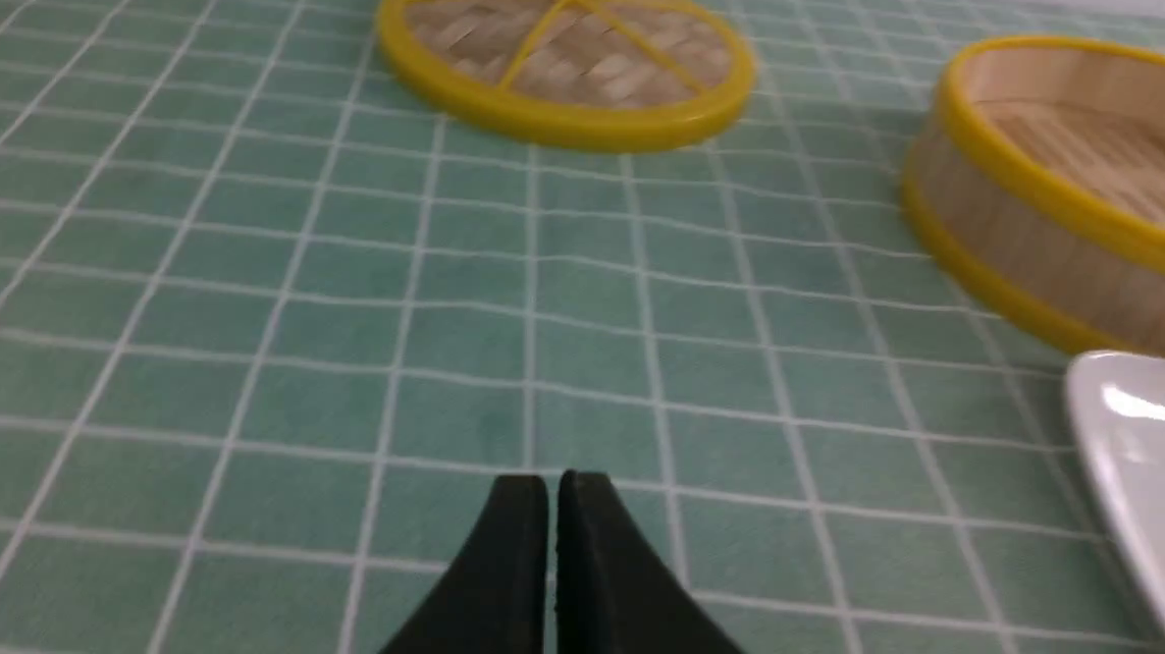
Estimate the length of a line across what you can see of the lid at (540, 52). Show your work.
Physical span ≈ 20.9 cm
Edge pixels: (382, 30), (750, 82)
Span in the image = √((750 − 382)² + (82 − 30)²) = 372 px
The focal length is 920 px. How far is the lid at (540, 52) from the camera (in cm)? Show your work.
Depth = focal length × physical span / span in the image = 920 × 20.9 / 372 = 51.7 cm
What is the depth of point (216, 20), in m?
0.536
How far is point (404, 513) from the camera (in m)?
0.286
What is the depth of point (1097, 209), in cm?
36.1
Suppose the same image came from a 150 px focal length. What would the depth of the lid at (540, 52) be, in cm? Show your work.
Depth = focal length × physical span / span in the image = 150 × 20.9 / 372 = 8.4 cm
